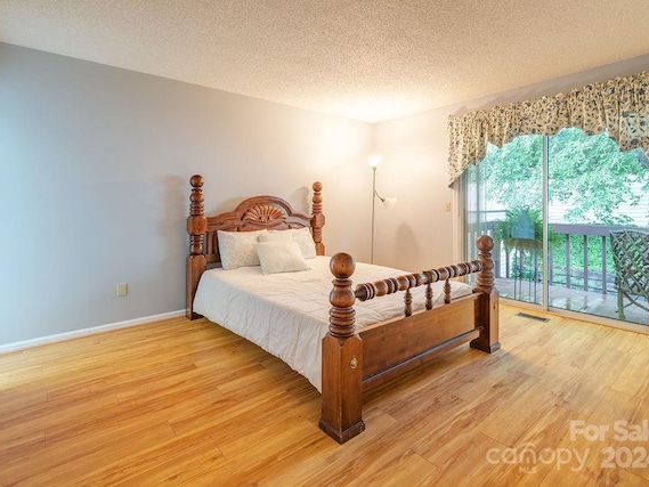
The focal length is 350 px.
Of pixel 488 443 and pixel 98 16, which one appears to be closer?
pixel 488 443

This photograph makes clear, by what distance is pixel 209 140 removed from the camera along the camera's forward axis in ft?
12.2

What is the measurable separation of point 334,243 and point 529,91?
2.88m

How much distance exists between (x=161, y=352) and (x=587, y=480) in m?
2.74

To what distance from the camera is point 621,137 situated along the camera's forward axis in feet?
10.0

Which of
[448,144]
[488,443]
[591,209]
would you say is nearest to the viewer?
[488,443]

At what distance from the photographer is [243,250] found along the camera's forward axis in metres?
3.63

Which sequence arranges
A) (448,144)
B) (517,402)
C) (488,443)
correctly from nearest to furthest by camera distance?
(488,443) → (517,402) → (448,144)

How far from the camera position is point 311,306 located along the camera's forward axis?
226 centimetres

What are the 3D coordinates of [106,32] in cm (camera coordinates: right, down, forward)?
(-162, -157, 258)

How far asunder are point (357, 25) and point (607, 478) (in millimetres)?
2903

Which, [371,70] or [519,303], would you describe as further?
[519,303]

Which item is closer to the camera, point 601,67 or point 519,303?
point 601,67

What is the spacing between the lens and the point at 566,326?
334 cm

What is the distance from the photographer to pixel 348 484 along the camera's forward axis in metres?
1.45

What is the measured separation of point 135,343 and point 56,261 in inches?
38.5

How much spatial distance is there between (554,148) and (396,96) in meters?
1.76

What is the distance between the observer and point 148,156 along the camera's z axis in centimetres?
337

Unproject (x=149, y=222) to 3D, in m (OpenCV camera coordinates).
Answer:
(-1.72, -0.20, 3.42)

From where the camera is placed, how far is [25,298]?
285 cm

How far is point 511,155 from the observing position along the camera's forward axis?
3.95 metres

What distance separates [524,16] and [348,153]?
9.29 ft

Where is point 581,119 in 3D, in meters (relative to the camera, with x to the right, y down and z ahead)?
(2.41, -1.17, 3.28)
